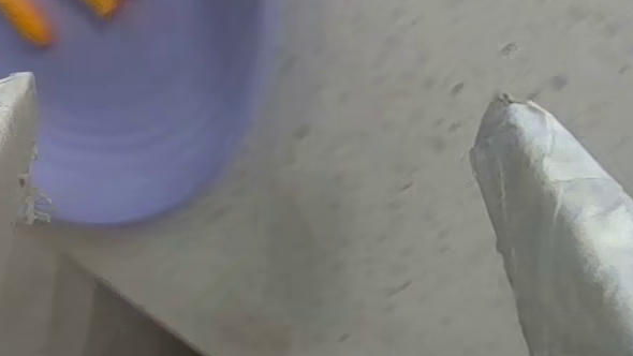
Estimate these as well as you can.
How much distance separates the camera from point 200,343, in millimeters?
281
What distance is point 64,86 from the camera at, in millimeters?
224
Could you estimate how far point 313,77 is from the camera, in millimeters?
191
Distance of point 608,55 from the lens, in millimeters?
157
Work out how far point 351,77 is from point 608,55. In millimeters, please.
60
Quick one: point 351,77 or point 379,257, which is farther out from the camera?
point 379,257
